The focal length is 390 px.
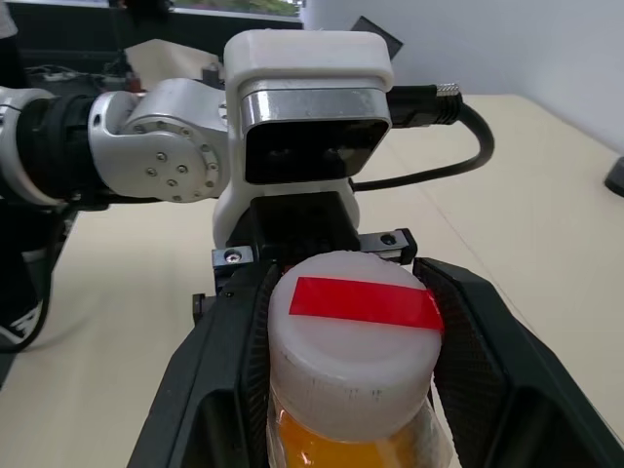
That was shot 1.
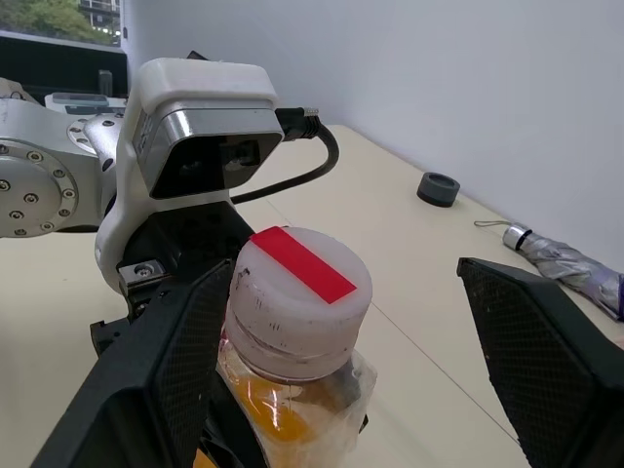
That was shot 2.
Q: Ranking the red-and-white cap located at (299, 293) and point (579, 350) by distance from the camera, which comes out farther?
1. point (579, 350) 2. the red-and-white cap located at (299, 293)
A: 2
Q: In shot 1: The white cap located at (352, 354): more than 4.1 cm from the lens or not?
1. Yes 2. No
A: 1
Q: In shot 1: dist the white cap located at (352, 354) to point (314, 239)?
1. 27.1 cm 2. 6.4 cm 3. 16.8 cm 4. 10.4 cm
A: 2
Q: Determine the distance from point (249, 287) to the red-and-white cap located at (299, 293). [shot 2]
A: 1.4 cm
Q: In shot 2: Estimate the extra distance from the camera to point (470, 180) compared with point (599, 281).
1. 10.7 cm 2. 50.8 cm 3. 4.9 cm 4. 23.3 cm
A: 4
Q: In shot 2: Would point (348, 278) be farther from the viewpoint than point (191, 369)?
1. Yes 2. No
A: 1
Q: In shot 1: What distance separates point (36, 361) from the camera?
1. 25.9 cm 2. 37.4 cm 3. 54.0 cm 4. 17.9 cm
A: 1
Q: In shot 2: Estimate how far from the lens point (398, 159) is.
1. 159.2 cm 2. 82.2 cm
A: 2
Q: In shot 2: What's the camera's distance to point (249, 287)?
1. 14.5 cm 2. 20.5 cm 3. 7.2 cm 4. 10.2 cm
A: 4
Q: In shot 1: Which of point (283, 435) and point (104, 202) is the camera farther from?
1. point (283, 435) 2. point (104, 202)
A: 2
